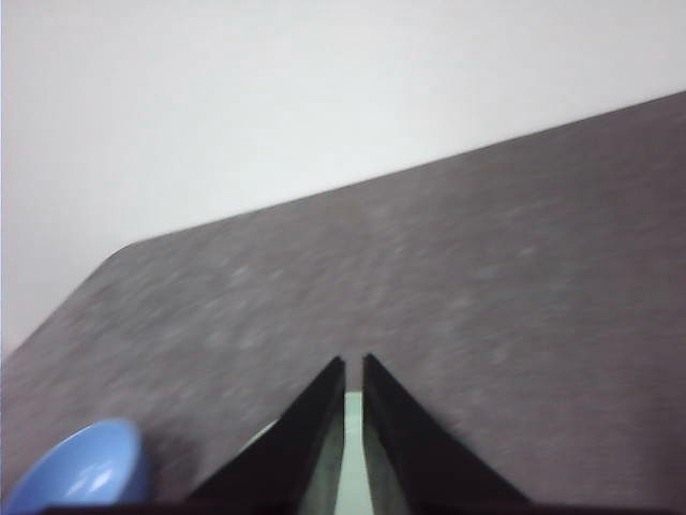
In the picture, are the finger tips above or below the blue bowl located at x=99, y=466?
above
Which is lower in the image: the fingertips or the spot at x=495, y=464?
the spot at x=495, y=464
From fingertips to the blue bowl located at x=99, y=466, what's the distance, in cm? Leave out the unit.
44
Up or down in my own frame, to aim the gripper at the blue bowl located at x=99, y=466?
down
